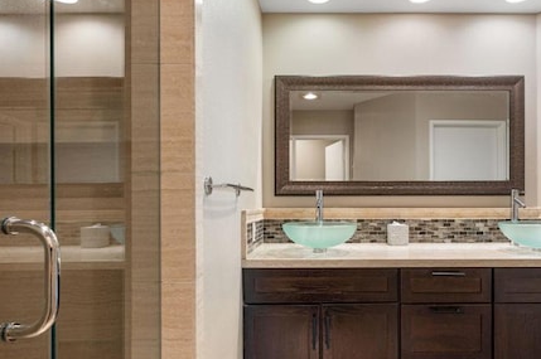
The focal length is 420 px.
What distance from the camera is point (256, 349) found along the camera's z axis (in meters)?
1.93

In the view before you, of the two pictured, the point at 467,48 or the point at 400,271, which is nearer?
the point at 400,271

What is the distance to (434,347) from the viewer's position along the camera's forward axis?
6.11 ft

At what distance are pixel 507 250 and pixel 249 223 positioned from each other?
1413 millimetres

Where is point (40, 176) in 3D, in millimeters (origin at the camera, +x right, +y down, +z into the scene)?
(-485, -2, 949)

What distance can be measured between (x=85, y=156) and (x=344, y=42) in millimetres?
2057

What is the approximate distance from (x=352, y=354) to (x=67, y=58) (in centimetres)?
164

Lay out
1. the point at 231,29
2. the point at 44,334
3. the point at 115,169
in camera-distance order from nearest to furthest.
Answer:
the point at 44,334 → the point at 115,169 → the point at 231,29

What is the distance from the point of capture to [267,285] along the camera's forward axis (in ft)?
6.45

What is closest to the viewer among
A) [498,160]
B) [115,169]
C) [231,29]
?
[115,169]

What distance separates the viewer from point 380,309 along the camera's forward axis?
1905mm

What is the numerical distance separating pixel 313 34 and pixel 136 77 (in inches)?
71.2

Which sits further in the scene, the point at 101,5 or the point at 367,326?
the point at 367,326

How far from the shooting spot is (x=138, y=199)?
3.60 ft

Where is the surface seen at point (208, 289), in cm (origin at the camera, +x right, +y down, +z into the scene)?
(-19, 34, 130)

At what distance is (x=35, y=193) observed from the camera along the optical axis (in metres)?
0.94

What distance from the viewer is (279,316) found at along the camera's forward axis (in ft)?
6.38

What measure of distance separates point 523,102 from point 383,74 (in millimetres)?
906

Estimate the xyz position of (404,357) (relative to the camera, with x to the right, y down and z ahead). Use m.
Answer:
(0.63, 0.84, 1.87)

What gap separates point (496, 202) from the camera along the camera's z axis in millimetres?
2521

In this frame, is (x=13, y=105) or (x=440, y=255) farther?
(x=440, y=255)

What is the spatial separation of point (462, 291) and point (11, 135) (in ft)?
6.02

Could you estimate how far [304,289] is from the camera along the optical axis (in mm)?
1955
